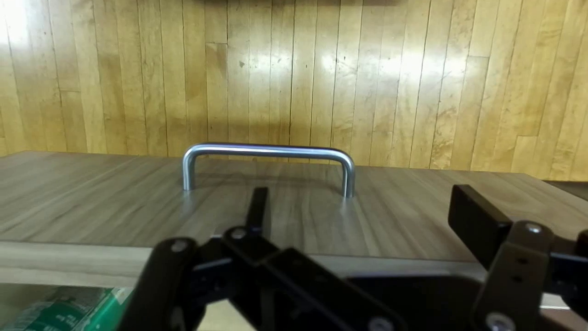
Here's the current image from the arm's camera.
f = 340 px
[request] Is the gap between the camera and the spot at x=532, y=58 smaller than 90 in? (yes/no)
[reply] yes
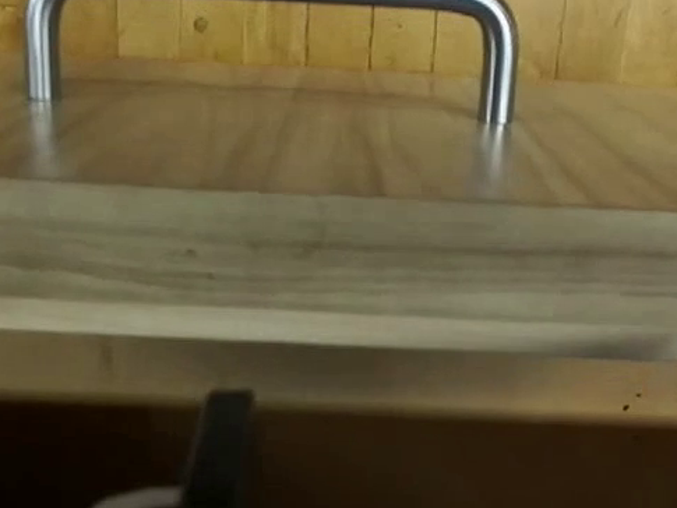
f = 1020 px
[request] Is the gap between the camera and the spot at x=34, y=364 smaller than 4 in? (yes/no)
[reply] no
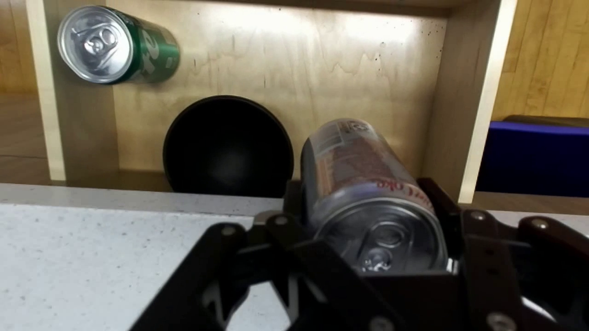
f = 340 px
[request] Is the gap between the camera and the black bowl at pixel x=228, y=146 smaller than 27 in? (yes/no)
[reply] yes
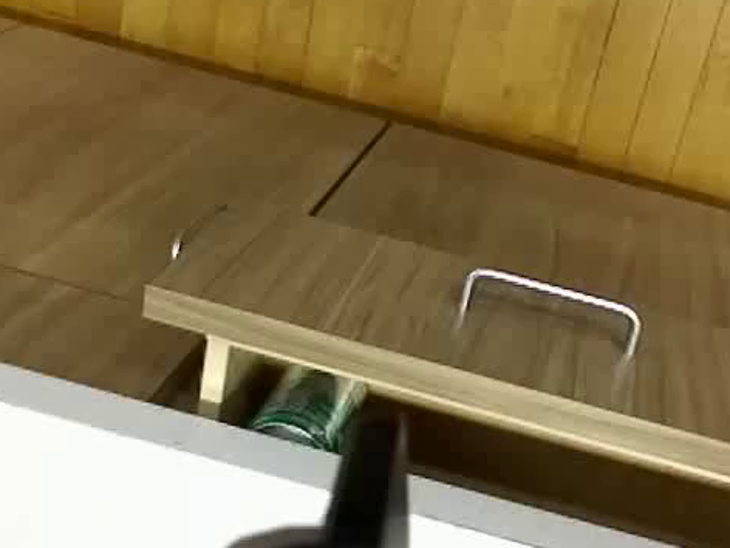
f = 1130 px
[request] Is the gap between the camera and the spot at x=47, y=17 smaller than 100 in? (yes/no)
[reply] yes
